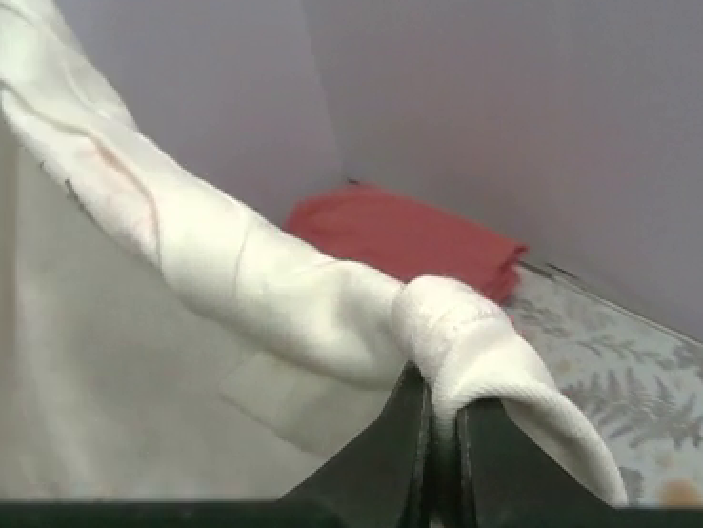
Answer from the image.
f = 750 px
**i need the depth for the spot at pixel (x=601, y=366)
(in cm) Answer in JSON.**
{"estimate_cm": 79.8}

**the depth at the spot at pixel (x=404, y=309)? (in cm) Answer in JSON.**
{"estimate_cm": 13.0}

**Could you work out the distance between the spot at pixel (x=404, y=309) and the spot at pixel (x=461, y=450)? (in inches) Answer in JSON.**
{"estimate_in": 1.6}

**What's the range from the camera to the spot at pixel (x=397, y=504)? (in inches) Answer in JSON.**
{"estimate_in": 3.0}

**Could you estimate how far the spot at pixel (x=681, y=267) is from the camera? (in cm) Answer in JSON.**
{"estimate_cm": 77.6}

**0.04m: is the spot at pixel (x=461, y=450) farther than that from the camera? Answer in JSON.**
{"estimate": true}

